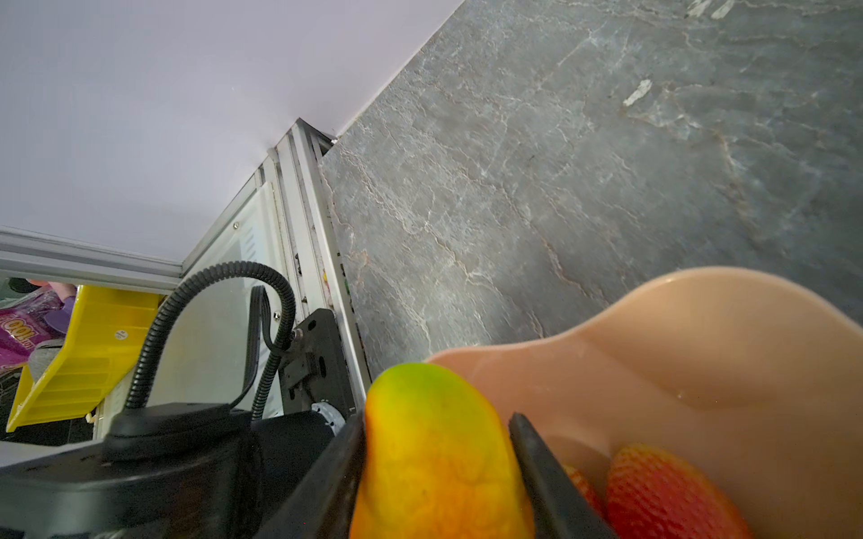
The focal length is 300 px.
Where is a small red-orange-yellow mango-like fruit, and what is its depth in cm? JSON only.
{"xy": [442, 487], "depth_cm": 6.8}
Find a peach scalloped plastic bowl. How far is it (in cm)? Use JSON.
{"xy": [714, 369], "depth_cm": 9.3}
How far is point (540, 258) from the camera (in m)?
0.173
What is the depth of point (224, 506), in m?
0.113
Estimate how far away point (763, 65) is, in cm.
13.7
